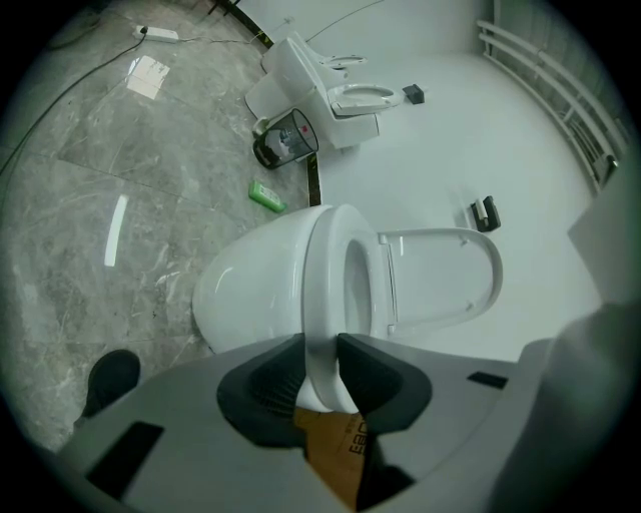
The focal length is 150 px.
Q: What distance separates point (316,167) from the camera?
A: ~111.7 cm
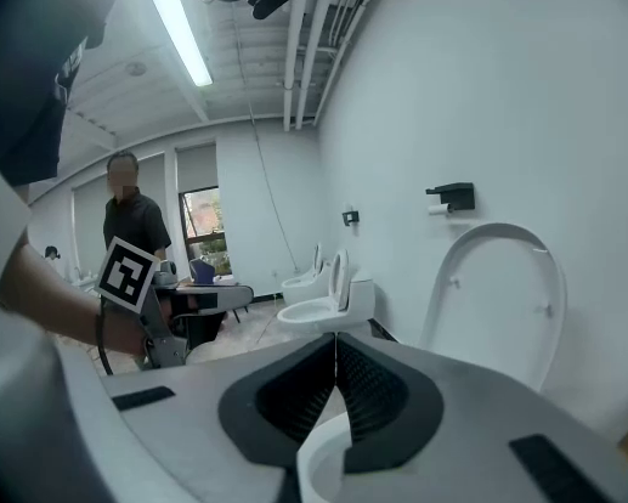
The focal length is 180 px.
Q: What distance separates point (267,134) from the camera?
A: ~260.1 cm
